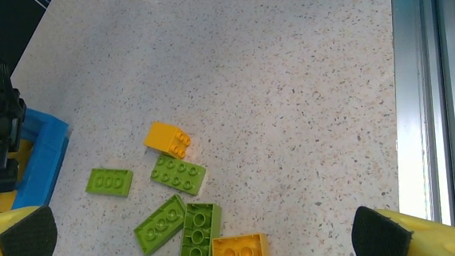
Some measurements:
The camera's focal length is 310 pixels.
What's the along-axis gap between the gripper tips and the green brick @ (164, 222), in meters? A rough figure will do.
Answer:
About 0.18 m
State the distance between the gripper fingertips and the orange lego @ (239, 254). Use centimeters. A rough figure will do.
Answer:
About 20 cm
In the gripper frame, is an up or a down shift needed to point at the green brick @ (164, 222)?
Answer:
Down
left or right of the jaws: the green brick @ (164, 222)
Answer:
Left
